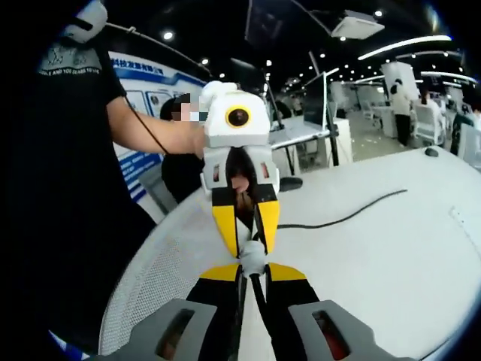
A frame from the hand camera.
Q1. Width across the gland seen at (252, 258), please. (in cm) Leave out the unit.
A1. 2.2

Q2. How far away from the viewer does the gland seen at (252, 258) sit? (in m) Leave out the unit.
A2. 0.115

